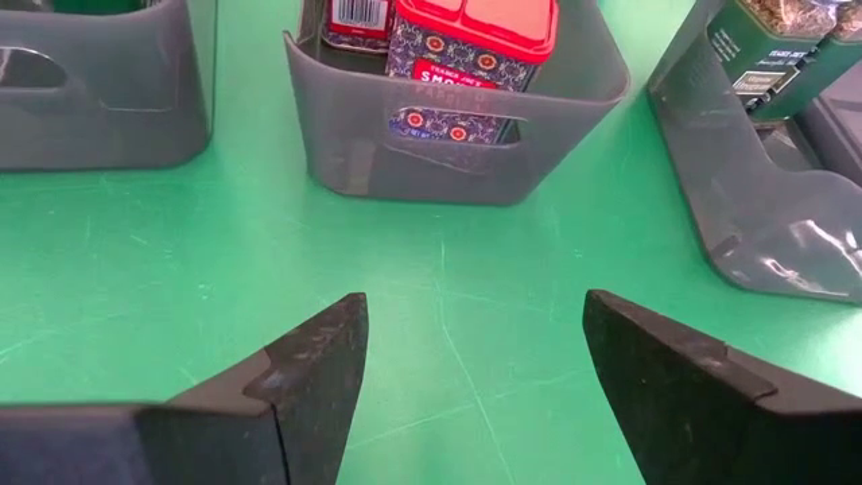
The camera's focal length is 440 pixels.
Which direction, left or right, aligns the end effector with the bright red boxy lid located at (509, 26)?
right
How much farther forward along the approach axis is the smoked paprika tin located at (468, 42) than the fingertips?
10.7 cm
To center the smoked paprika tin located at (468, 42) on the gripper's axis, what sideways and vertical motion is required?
right by 0.5 cm / up by 7.0 cm
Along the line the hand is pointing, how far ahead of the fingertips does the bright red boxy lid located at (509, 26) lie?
10.8 cm
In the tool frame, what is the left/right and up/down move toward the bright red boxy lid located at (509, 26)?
right by 2.3 cm / up by 7.7 cm
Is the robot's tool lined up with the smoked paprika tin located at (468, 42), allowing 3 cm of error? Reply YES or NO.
NO
